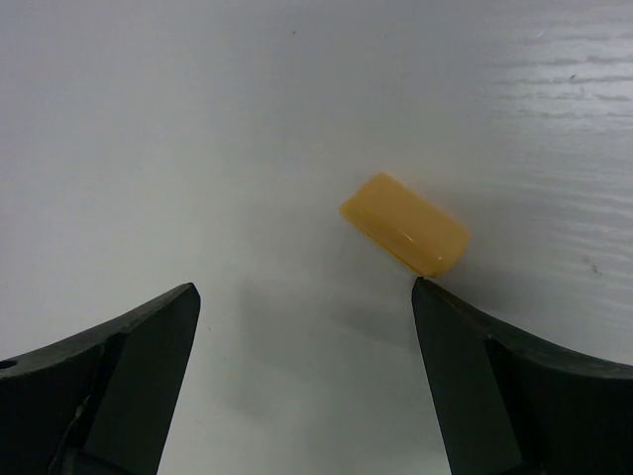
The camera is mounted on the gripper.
[request] Estimate the extra distance from the camera to the surface at (35, 316) compared with the surface at (598, 221). Reply in plain English.
[reply] How much farther the surface at (35, 316) is than the surface at (598, 221) from the camera: 6.0 inches.
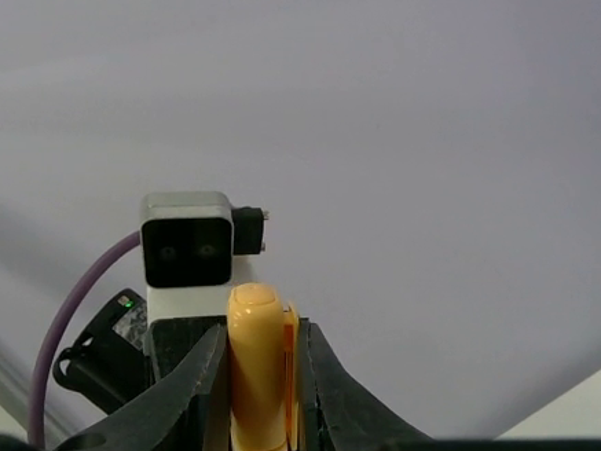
[request] Estimate the extra distance from the camera to the surface at (549, 365) compared with the surface at (286, 377). Reply in plain English.
[reply] How much farther the surface at (549, 365) is than the surface at (286, 377) from the camera: 20.7 inches.
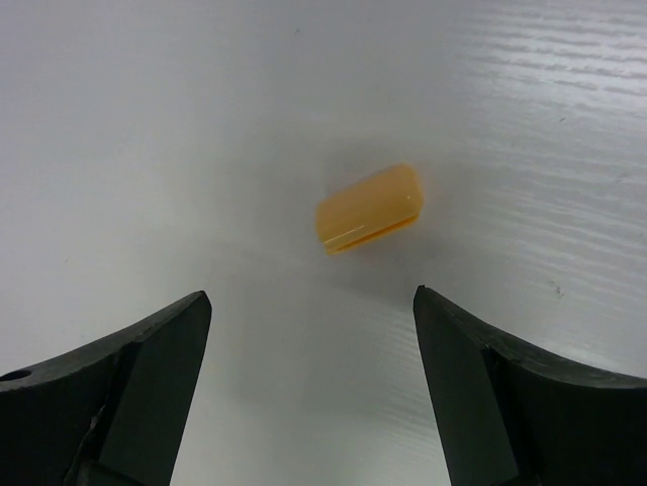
[request] Estimate the extra distance from the camera to the surface at (223, 321) compared with the surface at (340, 267). Reply in plain English.
[reply] How much farther the surface at (223, 321) is than the surface at (340, 267) from the camera: 1.1 inches.
